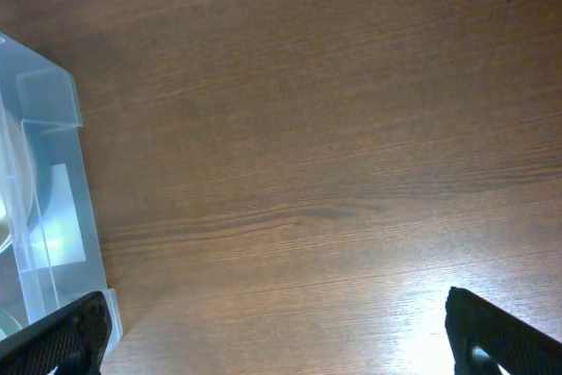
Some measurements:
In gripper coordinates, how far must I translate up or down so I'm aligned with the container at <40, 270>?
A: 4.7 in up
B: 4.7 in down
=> B
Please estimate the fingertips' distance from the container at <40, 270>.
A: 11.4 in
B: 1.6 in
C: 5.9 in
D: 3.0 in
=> A
